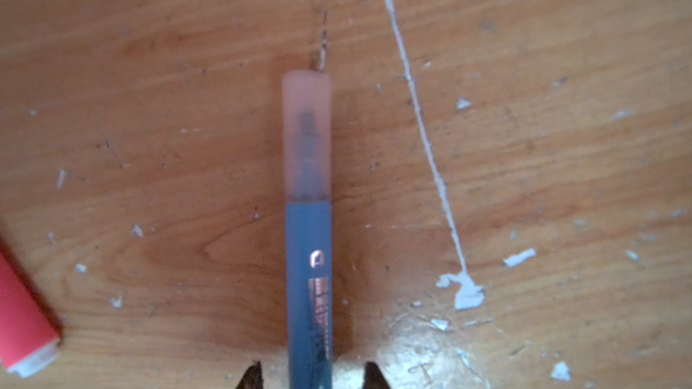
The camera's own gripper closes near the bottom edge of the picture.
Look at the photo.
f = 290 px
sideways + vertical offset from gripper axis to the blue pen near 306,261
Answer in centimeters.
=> 0.1 cm right / 3.3 cm up
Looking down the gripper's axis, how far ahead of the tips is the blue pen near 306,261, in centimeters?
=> approx. 1.5 cm
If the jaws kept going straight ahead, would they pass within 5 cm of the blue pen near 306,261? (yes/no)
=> yes
